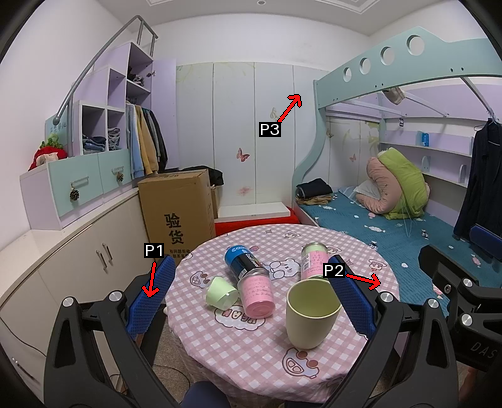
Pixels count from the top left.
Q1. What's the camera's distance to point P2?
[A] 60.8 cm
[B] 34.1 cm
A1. [B]

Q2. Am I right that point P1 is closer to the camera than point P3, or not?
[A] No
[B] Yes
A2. [B]

